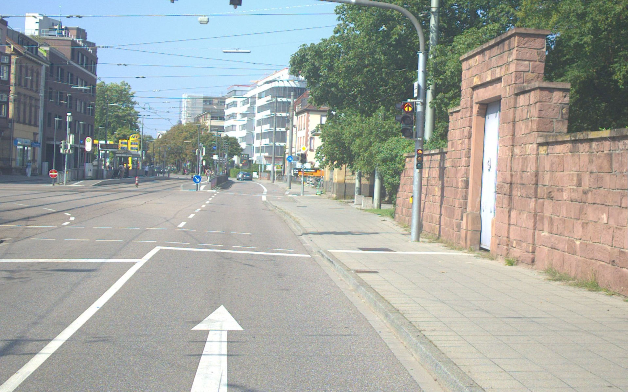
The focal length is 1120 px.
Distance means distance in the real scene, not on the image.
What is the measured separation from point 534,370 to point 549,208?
9.10m

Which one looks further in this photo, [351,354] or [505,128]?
[505,128]

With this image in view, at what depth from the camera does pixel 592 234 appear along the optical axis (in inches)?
580

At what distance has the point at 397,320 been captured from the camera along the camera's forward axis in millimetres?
11049

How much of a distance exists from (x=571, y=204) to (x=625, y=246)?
2375mm

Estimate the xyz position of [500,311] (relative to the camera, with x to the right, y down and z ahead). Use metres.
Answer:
(1.92, 1.21, 11.38)

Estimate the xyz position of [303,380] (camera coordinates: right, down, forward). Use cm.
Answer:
(-7, 137, 821)

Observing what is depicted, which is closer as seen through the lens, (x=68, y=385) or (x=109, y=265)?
(x=68, y=385)

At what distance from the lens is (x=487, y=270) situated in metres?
16.3

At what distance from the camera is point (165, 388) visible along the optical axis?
7834 millimetres

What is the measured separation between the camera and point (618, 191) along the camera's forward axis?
13534mm

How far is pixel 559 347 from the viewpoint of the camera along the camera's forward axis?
9.17 metres

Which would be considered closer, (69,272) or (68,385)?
(68,385)

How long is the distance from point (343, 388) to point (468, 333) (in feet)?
7.46

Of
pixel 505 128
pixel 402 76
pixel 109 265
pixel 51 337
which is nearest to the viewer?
pixel 51 337

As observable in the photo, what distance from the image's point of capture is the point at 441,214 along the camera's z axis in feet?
88.5

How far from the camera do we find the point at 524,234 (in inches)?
721

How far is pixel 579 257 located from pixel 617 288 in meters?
1.73

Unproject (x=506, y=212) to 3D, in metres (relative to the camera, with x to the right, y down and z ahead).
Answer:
(3.35, 0.35, 19.30)

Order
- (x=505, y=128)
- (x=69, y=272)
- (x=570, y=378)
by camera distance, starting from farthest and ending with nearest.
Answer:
(x=505, y=128), (x=69, y=272), (x=570, y=378)

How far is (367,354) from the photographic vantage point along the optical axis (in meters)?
9.44

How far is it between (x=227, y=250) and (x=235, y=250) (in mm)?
176

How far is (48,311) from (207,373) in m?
3.92
